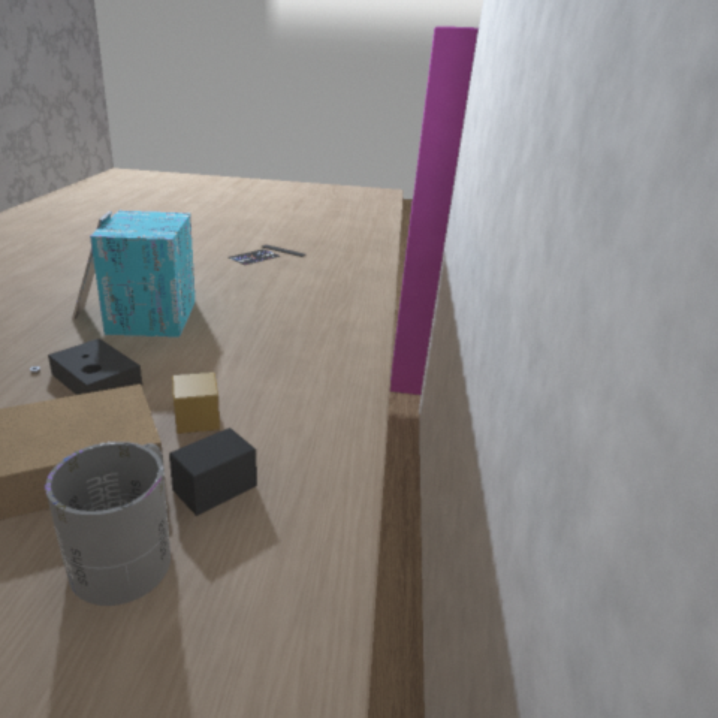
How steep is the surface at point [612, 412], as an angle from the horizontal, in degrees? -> 90
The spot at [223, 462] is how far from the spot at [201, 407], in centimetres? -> 11
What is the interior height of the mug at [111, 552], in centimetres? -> 8
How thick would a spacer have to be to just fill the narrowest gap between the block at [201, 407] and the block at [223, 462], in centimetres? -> 6
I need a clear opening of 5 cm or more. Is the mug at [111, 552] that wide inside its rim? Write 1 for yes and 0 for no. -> 1
